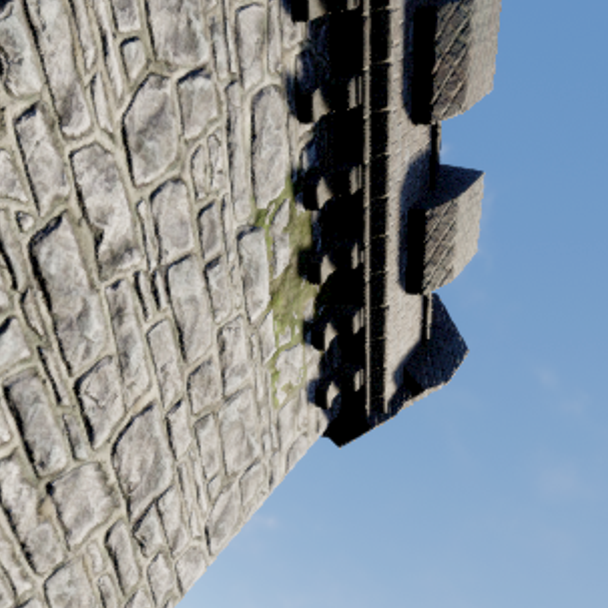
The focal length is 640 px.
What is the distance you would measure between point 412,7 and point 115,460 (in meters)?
6.67

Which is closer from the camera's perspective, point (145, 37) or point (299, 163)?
point (145, 37)

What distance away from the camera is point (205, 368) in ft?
23.1

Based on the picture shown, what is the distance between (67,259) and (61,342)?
0.67 metres

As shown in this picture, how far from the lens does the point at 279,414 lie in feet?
28.8

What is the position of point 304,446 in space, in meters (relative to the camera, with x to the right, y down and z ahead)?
(-0.03, 2.17, 9.64)

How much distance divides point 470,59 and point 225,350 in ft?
17.1

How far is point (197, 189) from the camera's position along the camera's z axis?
6.50m

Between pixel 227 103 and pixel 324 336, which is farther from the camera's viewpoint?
pixel 324 336

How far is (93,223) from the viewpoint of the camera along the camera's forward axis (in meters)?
5.30

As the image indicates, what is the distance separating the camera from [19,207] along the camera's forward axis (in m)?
4.62

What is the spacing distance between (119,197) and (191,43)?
160cm

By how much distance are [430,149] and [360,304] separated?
2.59 meters

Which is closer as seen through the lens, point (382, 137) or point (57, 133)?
point (57, 133)

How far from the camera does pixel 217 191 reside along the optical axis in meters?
6.80

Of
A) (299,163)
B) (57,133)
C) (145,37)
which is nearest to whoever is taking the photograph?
(57,133)

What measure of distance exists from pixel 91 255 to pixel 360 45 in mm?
4476

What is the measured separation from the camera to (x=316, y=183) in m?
8.28

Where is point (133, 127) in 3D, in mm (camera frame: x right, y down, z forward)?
(-1477, -1460, 5604)

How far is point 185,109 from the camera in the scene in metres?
6.19

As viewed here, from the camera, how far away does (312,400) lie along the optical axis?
962cm

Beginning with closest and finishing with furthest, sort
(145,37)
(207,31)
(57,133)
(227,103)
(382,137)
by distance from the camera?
(57,133) < (145,37) < (207,31) < (227,103) < (382,137)

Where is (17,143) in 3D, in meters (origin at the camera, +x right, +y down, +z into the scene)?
(-2.06, -1.14, 4.56)
